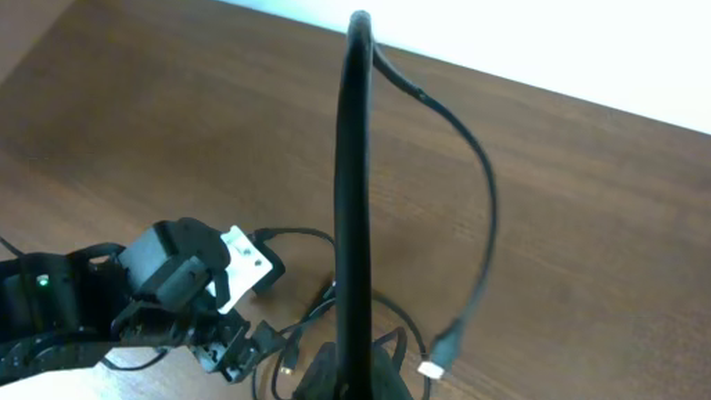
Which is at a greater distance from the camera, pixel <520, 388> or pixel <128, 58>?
I think pixel <128, 58>.
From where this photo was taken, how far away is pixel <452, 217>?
It's about 58.0 cm away.
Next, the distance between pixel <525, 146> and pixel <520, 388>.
I'd say 30.5 cm.
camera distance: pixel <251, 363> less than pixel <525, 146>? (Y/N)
Y.
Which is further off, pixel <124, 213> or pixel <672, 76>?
Farther: pixel <124, 213>
